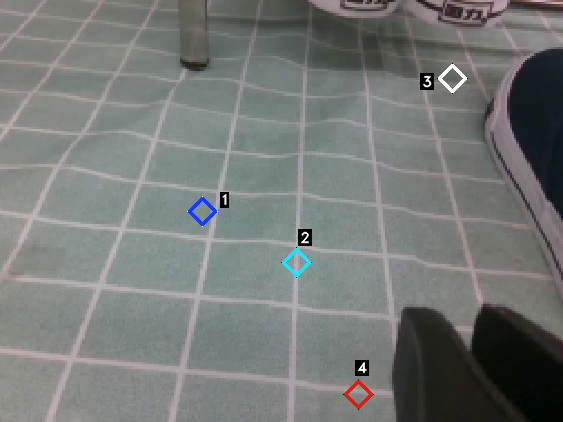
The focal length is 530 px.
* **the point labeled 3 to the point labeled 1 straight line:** 24.7 centimetres
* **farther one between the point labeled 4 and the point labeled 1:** The point labeled 1
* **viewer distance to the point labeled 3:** 43.1 centimetres
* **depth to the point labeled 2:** 27.8 centimetres
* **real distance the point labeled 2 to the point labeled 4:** 7.6 centimetres
